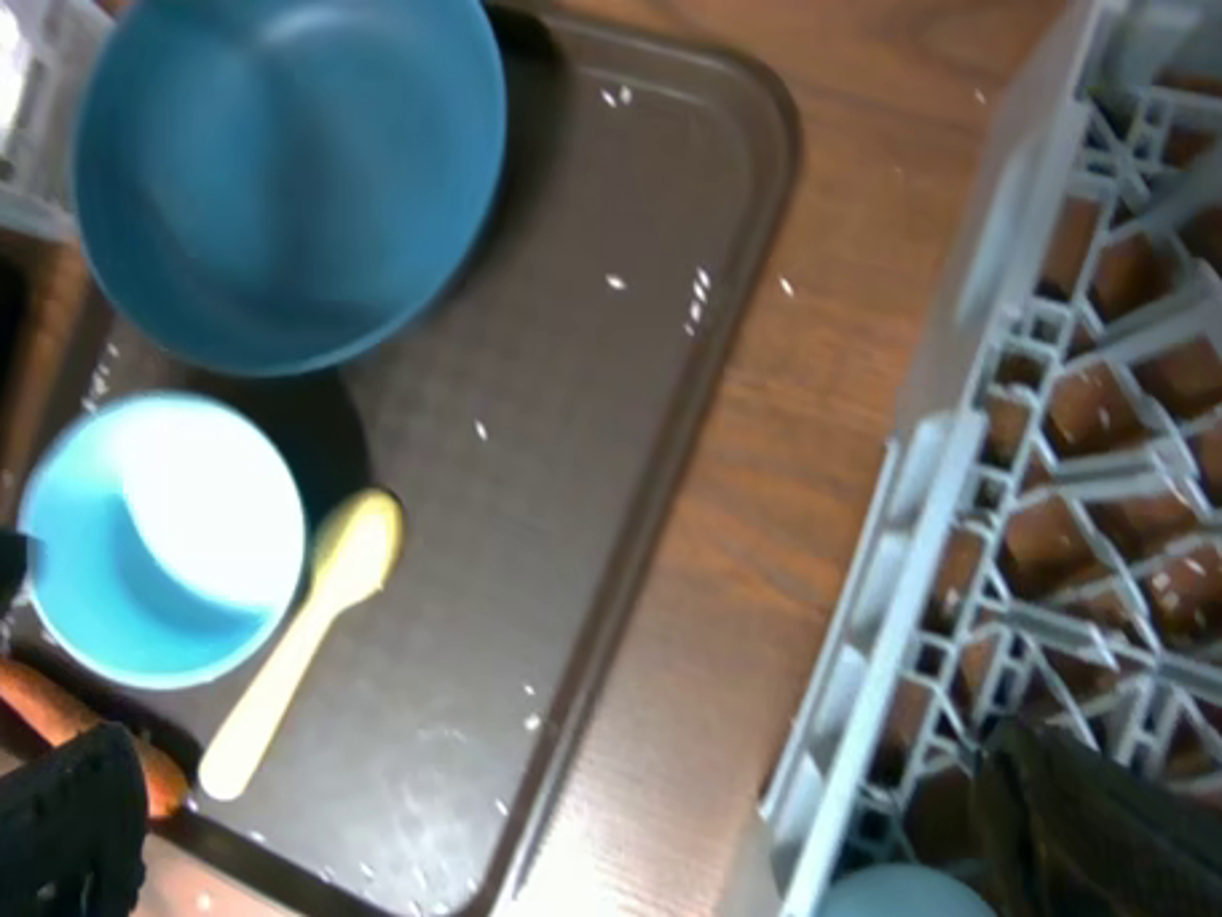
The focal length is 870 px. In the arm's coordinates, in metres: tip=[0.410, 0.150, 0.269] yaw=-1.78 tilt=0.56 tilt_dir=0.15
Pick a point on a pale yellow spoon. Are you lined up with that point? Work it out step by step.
Pale yellow spoon: at (357, 540)
Spot straight below the gripper: (686, 620)
Offset right in the picture ~ -0.143 m
Offset up in the picture ~ 0.033 m
Picture right, in the arm's axes = (cos(yaw), sin(yaw)) = (cos(-1.78), sin(-1.78)) = (-0.208, -0.978)
Picture up, in the arm's axes = (-sin(yaw), cos(yaw)) = (0.978, -0.208)
Move = offset right * picture right + offset up * picture up = -0.143 * (-0.208, -0.978) + 0.033 * (0.978, -0.208) = (0.062, 0.133) m
Target = tip + move = (0.410, 0.150) + (0.062, 0.133) = (0.472, 0.283) m
Length of the move = sqrt(0.062**2 + 0.133**2) = 0.147 m
Lined up (within 0.02 m)? 0.147 >= 0.02, so no
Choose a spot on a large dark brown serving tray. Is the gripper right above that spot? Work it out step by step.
Large dark brown serving tray: at (513, 416)
Spot straight below the gripper: (686, 620)
Offset right in the picture ~ -0.074 m
Offset up in the picture ~ 0.088 m
Picture right, in the arm's axes = (cos(yaw), sin(yaw)) = (cos(-1.78), sin(-1.78)) = (-0.208, -0.978)
Picture up, in the arm's axes = (-sin(yaw), cos(yaw)) = (0.978, -0.208)
Move = offset right * picture right + offset up * picture up = -0.074 * (-0.208, -0.978) + 0.088 * (0.978, -0.208) = (0.101, 0.054) m
Target = tip + move = (0.410, 0.150) + (0.101, 0.054) = (0.511, 0.204) m
Length of the move = sqrt(0.101**2 + 0.054**2) = 0.115 m
Lined up (within 0.02 m)? 0.115 >= 0.02, so no
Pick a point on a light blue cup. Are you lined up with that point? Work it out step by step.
Light blue cup: at (162, 521)
Spot straight below the gripper: (686, 620)
Offset right in the picture ~ -0.237 m
Offset up in the picture ~ 0.041 m
Picture right, in the arm's axes = (cos(yaw), sin(yaw)) = (cos(-1.78), sin(-1.78)) = (-0.208, -0.978)
Picture up, in the arm's axes = (-sin(yaw), cos(yaw)) = (0.978, -0.208)
Move = offset right * picture right + offset up * picture up = -0.237 * (-0.208, -0.978) + 0.041 * (0.978, -0.208) = (0.089, 0.223) m
Target = tip + move = (0.410, 0.150) + (0.089, 0.223) = (0.499, 0.373) m
Length of the move = sqrt(0.089**2 + 0.223**2) = 0.240 m
Lined up (within 0.02 m)? 0.240 >= 0.02, so no
